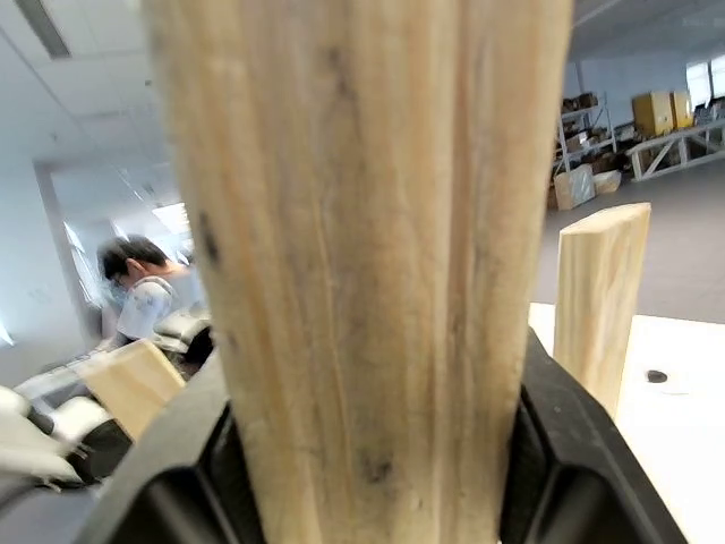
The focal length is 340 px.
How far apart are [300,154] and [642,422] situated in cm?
41.7

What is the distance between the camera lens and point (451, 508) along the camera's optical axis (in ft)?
0.211

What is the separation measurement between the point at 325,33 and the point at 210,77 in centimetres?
1.4

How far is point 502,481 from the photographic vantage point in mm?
62

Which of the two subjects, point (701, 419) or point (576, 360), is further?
point (701, 419)

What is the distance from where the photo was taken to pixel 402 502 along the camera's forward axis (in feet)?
0.210

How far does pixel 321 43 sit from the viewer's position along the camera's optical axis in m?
0.039

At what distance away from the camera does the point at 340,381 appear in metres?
0.055

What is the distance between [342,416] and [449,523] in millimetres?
31

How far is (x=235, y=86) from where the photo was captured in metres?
0.041

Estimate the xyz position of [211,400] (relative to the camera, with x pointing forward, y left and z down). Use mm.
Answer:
(62, 30, 20)

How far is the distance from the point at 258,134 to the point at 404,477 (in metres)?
0.060

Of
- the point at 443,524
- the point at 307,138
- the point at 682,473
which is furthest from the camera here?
the point at 682,473

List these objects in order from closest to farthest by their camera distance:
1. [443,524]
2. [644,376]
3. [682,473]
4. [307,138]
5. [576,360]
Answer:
[307,138]
[443,524]
[576,360]
[682,473]
[644,376]

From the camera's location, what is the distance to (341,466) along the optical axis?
0.199 feet

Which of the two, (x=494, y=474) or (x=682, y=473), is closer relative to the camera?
(x=494, y=474)

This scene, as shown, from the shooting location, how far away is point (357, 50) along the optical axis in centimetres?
3.9

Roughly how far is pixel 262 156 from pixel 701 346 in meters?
0.536

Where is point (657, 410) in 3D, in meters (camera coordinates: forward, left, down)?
(0.336, -0.274, 0.119)

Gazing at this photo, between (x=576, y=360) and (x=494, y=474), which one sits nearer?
(x=494, y=474)

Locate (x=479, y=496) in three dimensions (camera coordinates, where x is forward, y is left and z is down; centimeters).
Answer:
(6.3, -1.9, 3.8)

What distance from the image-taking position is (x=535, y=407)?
58mm
